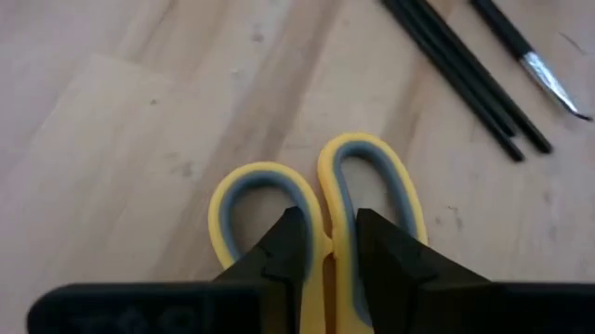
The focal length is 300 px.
Q1. Give a pixel on the yellow scissors, and its distance along the optical axis in centimetres.
A1. [315, 209], 8.9 centimeters

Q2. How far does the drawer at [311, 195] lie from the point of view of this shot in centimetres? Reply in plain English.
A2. I can't find the drawer in this picture.

Q3. Depth estimate for the point at [95, 216], please. (in centimetres) Reply in plain English.
A3. Around 8.8 centimeters.

Q4. Can you tell how far the point at [189, 258] is from the camera in centimetres? Reply in plain English.
A4. It's roughly 8.4 centimeters from the lens.

